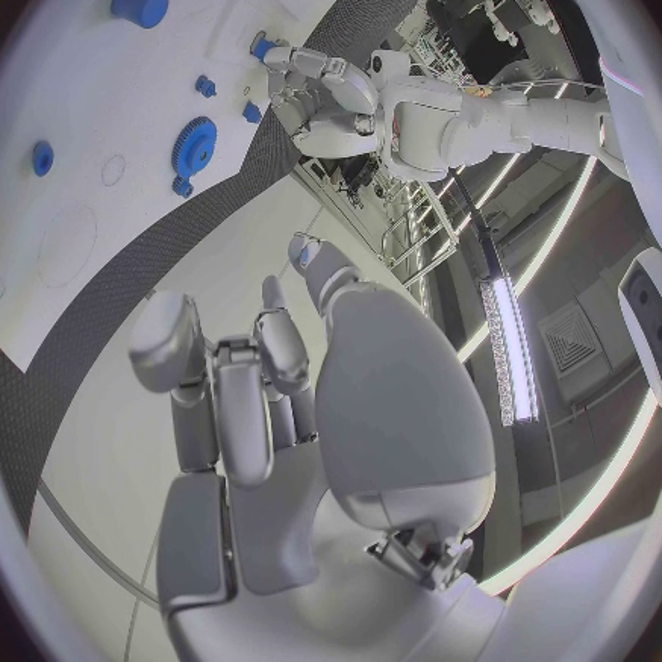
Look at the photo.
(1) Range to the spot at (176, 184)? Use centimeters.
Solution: 18.0 cm
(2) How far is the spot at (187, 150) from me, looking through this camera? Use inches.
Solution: 6.1 in
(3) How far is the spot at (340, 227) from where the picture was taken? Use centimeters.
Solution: 135.0 cm
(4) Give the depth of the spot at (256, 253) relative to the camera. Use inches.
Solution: 43.3 in
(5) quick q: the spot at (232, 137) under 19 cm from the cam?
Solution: no
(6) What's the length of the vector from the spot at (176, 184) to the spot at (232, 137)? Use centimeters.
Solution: 11.3 cm
